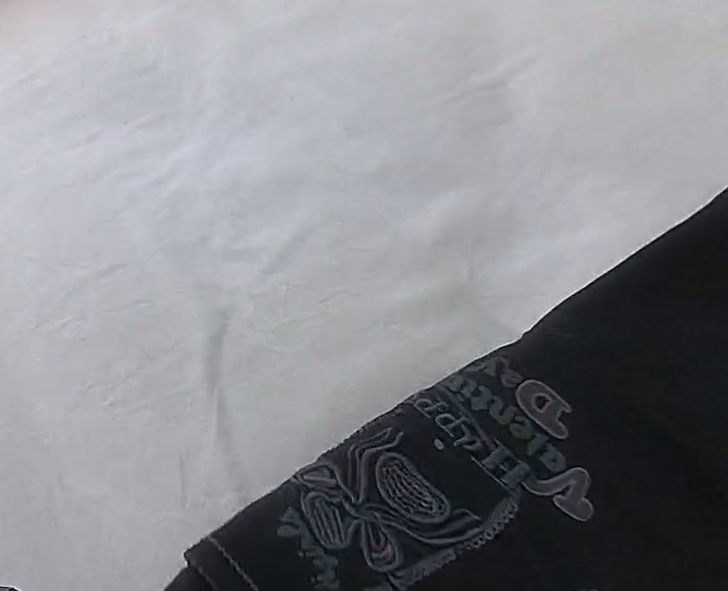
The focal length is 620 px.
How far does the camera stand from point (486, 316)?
9.92 inches

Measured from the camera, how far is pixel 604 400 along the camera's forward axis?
0.691 ft

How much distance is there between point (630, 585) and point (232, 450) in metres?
0.145

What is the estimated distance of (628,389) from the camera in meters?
0.215

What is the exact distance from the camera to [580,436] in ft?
0.661

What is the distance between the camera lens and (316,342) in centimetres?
24.1

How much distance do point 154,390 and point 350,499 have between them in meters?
0.091

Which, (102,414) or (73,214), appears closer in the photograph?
(102,414)

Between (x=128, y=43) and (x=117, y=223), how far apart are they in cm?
18.2

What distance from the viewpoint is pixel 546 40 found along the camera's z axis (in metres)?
0.398

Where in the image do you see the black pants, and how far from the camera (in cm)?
(666, 575), 17.5 cm

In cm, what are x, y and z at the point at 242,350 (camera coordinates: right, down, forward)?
(-4.7, 2.1, 23.8)

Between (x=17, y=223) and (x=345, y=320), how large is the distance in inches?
6.94

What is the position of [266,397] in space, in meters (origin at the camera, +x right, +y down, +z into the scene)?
(-0.036, 0.037, 0.226)

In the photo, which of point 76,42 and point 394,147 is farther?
point 76,42

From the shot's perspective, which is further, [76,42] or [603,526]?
[76,42]

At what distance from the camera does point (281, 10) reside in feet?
1.342

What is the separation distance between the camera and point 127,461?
209mm
